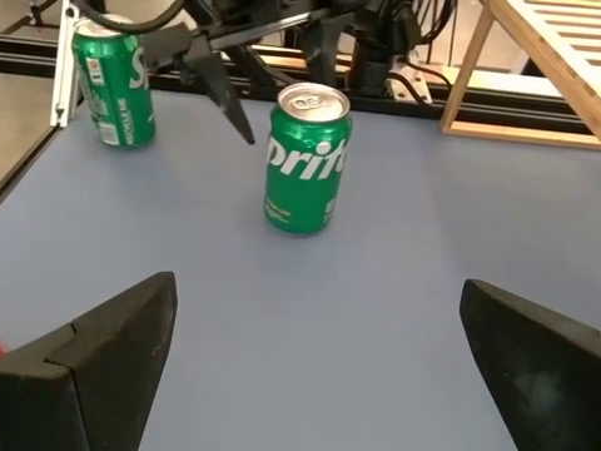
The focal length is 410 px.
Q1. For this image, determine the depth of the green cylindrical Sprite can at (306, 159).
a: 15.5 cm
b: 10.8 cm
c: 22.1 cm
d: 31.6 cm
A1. d

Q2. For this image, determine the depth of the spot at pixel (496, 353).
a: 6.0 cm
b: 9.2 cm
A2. b

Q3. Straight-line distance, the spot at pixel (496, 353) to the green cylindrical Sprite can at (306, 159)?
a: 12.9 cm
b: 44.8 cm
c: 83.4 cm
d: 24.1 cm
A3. d

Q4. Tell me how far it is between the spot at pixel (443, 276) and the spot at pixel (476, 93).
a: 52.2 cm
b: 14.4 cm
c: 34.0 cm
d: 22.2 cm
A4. c

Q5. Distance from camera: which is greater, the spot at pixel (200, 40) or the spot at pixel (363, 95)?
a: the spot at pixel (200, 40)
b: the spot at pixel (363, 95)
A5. b

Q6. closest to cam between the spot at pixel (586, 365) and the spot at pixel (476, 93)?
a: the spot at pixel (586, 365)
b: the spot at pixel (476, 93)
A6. a

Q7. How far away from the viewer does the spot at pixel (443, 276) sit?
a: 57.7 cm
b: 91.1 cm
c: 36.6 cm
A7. c

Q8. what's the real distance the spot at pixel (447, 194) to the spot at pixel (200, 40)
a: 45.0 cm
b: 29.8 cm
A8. b

